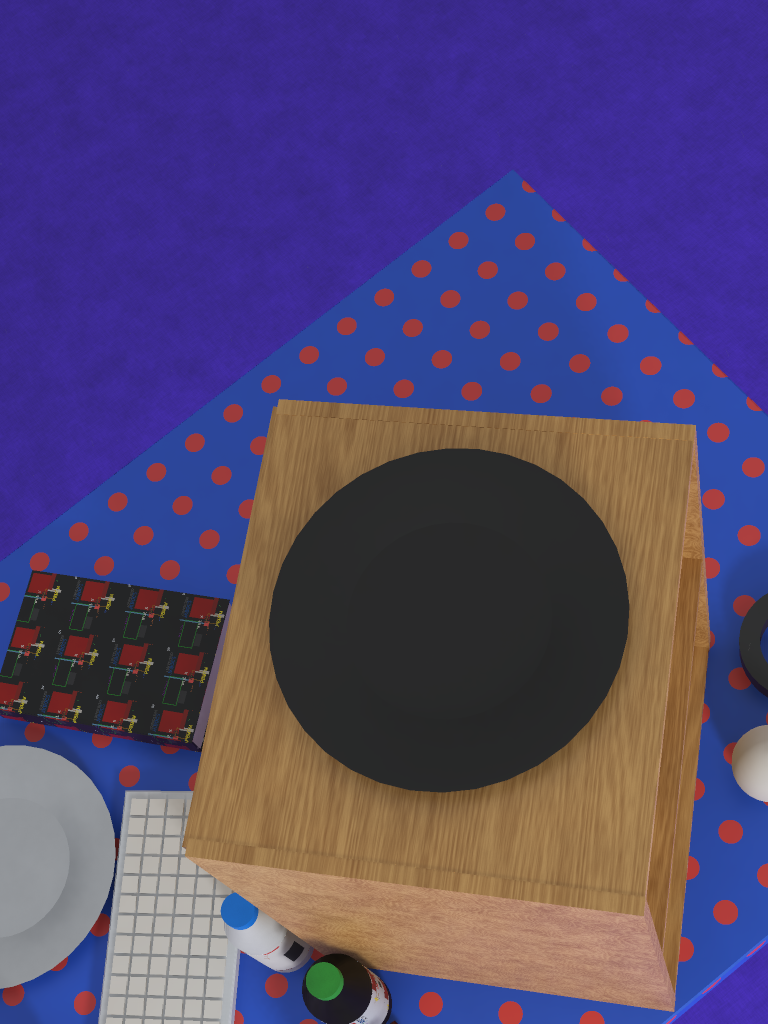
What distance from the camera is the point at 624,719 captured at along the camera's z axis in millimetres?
1161

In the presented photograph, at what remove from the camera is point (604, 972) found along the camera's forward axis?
4.507 feet

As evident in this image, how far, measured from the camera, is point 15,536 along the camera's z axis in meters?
2.874

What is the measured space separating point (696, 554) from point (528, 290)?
1.691 ft

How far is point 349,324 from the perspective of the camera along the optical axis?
6.174 ft

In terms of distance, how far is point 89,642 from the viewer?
175.1cm

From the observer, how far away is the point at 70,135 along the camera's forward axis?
3.190 m

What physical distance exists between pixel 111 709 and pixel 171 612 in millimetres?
115

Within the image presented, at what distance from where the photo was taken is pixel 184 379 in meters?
2.931

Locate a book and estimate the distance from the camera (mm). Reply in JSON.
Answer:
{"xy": [114, 660], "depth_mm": 1738}

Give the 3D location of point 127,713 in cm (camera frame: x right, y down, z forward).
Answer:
(-25.6, 20.1, 171.2)

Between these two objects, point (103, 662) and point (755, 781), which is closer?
point (755, 781)

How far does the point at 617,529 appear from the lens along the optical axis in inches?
47.87

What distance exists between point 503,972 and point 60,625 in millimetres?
593

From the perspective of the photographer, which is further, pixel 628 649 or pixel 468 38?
pixel 468 38

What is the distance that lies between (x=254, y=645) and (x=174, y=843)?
1.643 feet

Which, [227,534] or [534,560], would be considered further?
[227,534]

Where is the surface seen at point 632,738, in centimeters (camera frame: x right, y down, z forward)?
(16.7, 15.2, 115.5)
